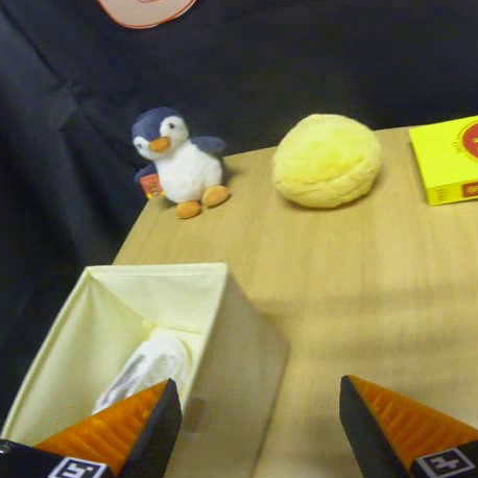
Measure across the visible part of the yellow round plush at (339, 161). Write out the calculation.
Physical size ≈ 15.2 cm
Edges: (271, 161), (381, 161)
Size in the image = 381 − 271 = 110 px
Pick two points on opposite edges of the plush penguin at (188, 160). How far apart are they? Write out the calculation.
Physical size ≈ 12.9 cm
Edges: (147, 166), (220, 157)
Size in the image = √((220 − 147)² + (166 − 157)²) = 74 px
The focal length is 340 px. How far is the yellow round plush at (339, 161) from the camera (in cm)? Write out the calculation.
Distance = focal length × physical size ÷ size in the image = 340 × 15.2 ÷ 110 = 47.0 cm
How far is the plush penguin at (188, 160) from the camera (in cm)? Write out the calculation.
Distance = focal length × physical size ÷ size in the image = 340 × 12.9 ÷ 74 = 59.3 cm
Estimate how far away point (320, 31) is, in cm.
50.3
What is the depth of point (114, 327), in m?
0.36
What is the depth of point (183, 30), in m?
0.57
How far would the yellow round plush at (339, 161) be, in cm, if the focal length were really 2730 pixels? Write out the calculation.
Distance = focal length × physical size ÷ size in the image = 2730 × 15.2 ÷ 110 = 377.2 cm
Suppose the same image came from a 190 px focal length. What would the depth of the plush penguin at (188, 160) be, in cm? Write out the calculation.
Distance = focal length × physical size ÷ size in the image = 190 × 12.9 ÷ 74 = 33.1 cm
